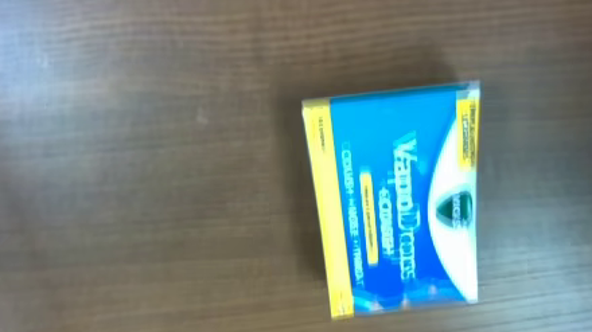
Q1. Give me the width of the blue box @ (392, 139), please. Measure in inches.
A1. Something like 3.0 in.

